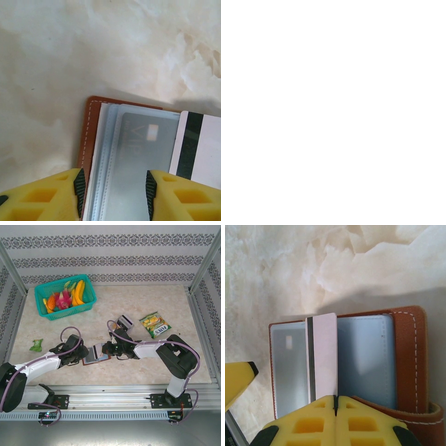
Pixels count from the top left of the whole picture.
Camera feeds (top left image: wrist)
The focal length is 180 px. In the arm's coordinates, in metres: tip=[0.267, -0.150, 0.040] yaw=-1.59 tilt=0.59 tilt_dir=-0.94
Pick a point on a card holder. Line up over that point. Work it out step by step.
Card holder: pixel (90, 138)
Going straight down, the gripper lands at: (97, 162)
Error right in the picture ≈ -0.004 m
Error up in the picture ≈ 0.016 m
Picture right, in the arm's axes = (cos(yaw), sin(yaw)) = (cos(-1.59), sin(-1.59)) = (-0.019, -1.000)
Picture up, in the arm's axes = (-sin(yaw), cos(yaw)) = (1.000, -0.019)
Move = error right * picture right + error up * picture up = -0.004 * (-0.019, -1.000) + 0.016 * (1.000, -0.019) = (0.016, 0.004) m
New position = tip + move = (0.267, -0.150) + (0.016, 0.004) = (0.283, -0.146) m
Distance to move = sqrt(0.016^2 + 0.004^2) = 0.016 m
Already lined up (within 0.02 m)? 0.016 < 0.02, so yes
